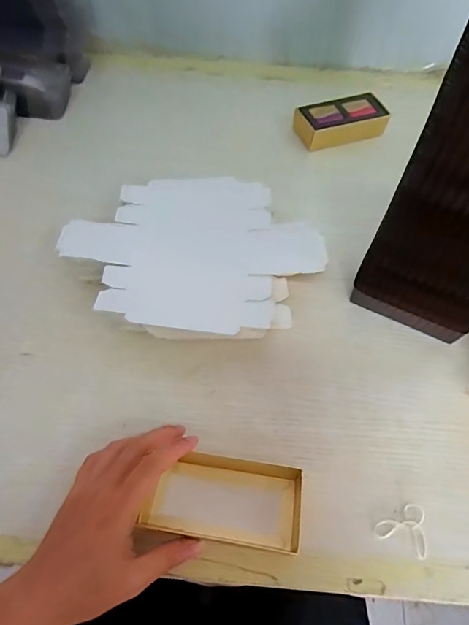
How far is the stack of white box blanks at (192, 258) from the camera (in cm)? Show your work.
Endpoints: (58, 253), (327, 258)
Physical size ≈ 27.9 cm
Apparent size = √((327 - 58)² + (258 - 253)²) = 269 px
Focal length ≈ 410 px
Depth = focal length · physical size / apparent size = 410 · 27.9 / 269 = 42.5 cm
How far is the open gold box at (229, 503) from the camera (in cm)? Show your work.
Endpoints: (139, 512), (300, 539)
Physical size ≈ 12.6 cm
Apparent size = √((300 - 139)² + (539 - 512)²) = 163 px
Depth = focal length · physical size / apparent size = 410 · 12.6 / 163 = 31.7 cm
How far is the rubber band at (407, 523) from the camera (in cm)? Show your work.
Endpoints: (418, 505), (418, 559)
Physical size ≈ 4.2 cm
Apparent size = 559 - 505 = 54 px
Depth = focal length · physical size / apparent size = 410 · 4.2 / 54 = 31.9 cm
